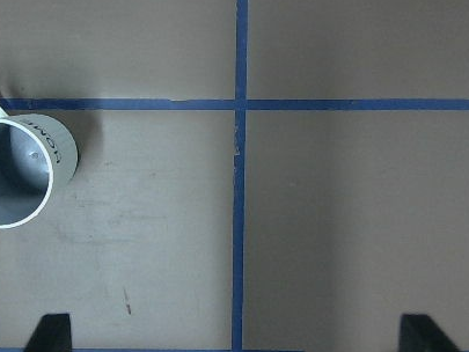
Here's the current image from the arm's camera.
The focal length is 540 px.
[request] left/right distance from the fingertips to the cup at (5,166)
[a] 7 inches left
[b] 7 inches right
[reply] [a]
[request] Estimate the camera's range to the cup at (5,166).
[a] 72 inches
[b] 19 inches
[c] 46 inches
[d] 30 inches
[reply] [b]
